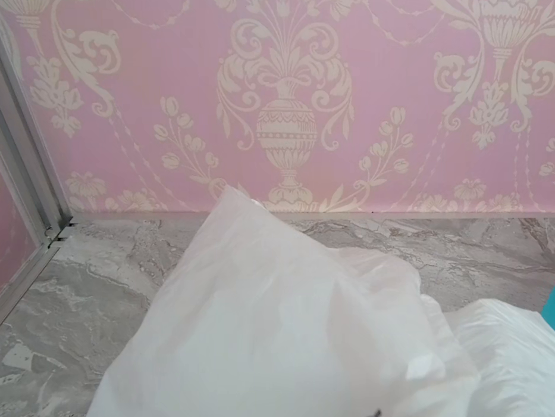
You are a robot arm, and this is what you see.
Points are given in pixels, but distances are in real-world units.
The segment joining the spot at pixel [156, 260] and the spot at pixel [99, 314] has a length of 86 mm.
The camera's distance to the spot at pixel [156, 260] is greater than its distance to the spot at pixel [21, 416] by 146 mm.
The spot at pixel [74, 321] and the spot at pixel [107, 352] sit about 60 mm from each other.
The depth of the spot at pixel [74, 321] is 488 mm.
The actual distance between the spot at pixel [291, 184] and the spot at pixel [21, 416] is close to 372 mm.
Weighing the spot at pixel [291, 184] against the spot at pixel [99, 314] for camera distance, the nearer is the spot at pixel [99, 314].
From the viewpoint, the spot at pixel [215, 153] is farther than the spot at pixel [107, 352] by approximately 154 mm.
